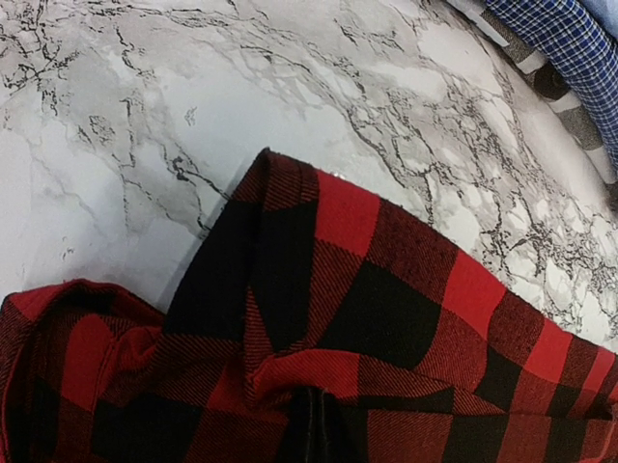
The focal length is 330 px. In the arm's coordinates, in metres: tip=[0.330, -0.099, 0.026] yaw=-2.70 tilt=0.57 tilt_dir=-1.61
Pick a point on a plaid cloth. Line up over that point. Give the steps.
Plaid cloth: at (331, 332)
Going straight down, the gripper lands at: (302, 385)
Offset right in the picture ~ 0.004 m
Offset up in the picture ~ 0.026 m
Picture right, in the arm's axes = (cos(yaw), sin(yaw)) = (cos(-2.70), sin(-2.70)) = (-0.904, -0.427)
Picture up, in the arm's axes = (-sin(yaw), cos(yaw)) = (0.427, -0.904)
Move = offset right * picture right + offset up * picture up = 0.004 * (-0.904, -0.427) + 0.026 * (0.427, -0.904) = (0.007, -0.025) m
Goal = tip + move = (0.330, -0.099) + (0.007, -0.025) = (0.337, -0.124) m
Length of the move = sqrt(0.007**2 + (-0.025)**2) = 0.026 m
Lined up already (within 0.02 m)? 0.026 >= 0.02, so no
